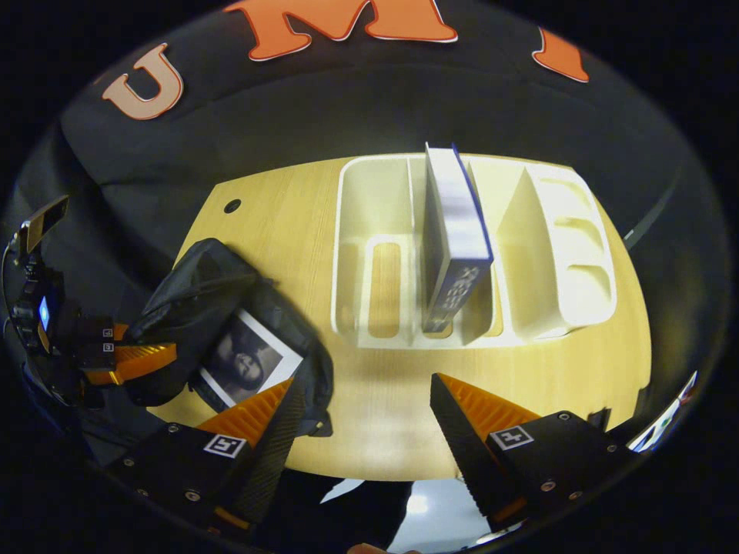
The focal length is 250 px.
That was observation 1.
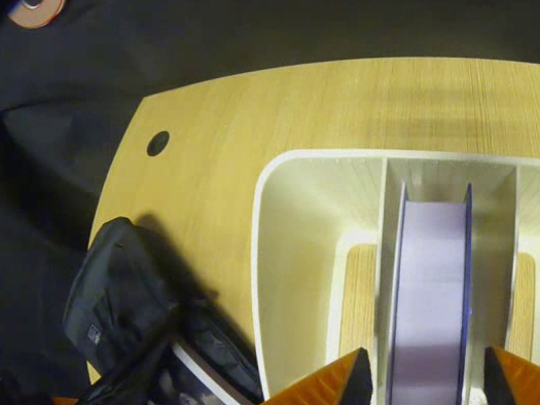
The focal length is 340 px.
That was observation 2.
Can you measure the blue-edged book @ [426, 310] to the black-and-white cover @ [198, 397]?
approximately 361 millimeters

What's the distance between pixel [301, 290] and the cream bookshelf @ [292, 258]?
approximately 39 millimeters

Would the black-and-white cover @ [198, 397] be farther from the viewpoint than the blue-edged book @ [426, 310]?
yes

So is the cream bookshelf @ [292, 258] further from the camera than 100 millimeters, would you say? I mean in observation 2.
yes

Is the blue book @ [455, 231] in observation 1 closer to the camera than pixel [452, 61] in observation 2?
yes

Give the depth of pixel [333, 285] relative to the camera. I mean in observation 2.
approximately 350 millimeters

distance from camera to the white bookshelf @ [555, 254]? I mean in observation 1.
approximately 216 millimeters

